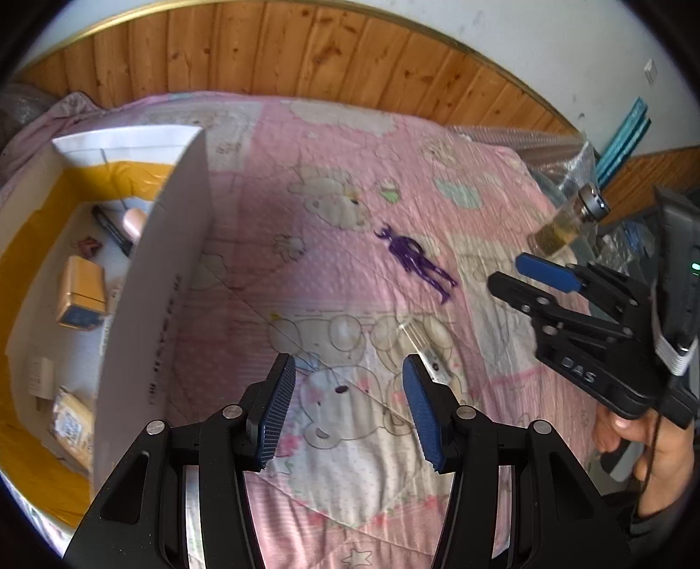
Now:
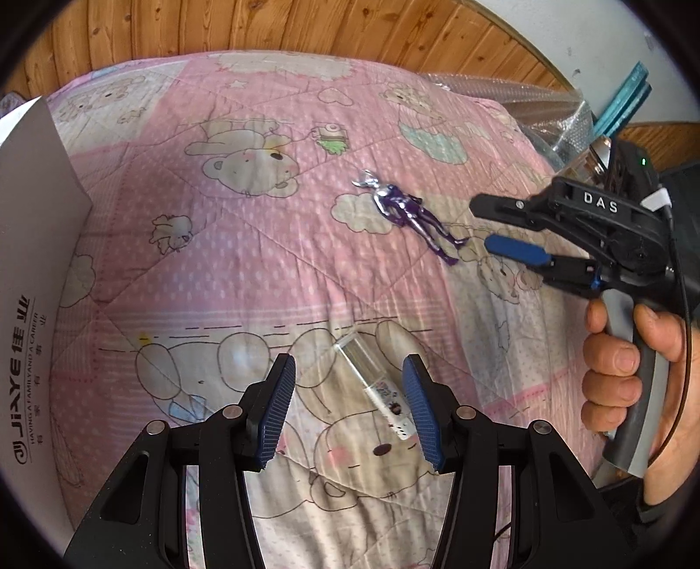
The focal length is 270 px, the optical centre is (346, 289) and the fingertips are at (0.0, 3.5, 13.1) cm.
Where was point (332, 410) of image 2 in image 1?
[397, 366]
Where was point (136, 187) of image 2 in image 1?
[253, 210]
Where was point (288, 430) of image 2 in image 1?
[371, 376]
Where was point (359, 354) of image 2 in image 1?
[413, 333]
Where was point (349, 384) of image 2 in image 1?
[406, 350]
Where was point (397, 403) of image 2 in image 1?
[436, 363]
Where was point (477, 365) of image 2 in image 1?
[485, 349]
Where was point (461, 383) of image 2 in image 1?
[475, 359]
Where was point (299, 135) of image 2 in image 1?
[367, 186]
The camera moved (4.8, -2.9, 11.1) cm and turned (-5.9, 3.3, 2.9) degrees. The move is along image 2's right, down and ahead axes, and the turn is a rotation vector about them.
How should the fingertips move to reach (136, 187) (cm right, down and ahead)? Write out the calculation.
In image 1: (253, 210)
Lens distortion: too large to triangulate
Depth ≈ 16.5 cm
Right of the camera ≈ -17.8 cm
Down from the camera ≈ -8.7 cm
Offset = (right, down, depth) - fingertips = (-17.8, -8.7, 16.5) - (0.0, 3.5, 13.1) = (-17.8, -12.2, 3.4) cm
Is that point where the fingertips would close? no
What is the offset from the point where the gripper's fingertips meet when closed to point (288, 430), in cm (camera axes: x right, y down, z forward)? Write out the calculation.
In image 1: (371, 376)
Lens distortion: too large to triangulate
Depth ≈ 14.5 cm
Right of the camera ≈ -3.5 cm
Down from the camera ≈ 8.5 cm
Offset = (right, down, depth) - fingertips = (-3.5, 8.5, 14.5) - (0.0, 3.5, 13.1) = (-3.5, 5.0, 1.4) cm
Is that point where the fingertips would close? no
